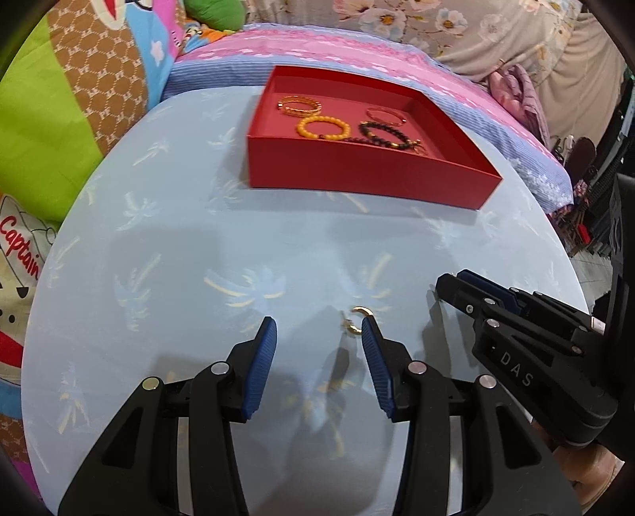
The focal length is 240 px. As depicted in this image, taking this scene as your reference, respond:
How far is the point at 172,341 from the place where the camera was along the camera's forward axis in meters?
0.12

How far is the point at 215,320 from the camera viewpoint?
0.13m

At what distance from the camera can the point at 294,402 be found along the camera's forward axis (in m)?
0.12

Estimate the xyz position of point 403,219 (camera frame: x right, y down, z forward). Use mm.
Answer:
(73, -33, 198)

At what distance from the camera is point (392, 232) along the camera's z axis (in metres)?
0.19

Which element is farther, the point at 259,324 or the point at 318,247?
the point at 318,247

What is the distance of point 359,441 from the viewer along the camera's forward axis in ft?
0.35

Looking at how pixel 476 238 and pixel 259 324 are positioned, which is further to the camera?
pixel 476 238

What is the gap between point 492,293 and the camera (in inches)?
5.30

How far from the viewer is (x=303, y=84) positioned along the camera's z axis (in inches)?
12.04

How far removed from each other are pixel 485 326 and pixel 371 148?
0.14 meters

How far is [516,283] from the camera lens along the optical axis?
0.18m

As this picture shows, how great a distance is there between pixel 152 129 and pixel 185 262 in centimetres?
22.9

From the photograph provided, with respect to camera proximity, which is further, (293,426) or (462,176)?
(462,176)

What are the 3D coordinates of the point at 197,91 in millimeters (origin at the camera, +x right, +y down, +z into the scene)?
(-209, -289, 312)

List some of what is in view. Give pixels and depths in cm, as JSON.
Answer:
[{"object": "red tray", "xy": [365, 175], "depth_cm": 18.7}]

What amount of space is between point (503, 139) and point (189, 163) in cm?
66.6

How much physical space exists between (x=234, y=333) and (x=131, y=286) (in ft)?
0.27
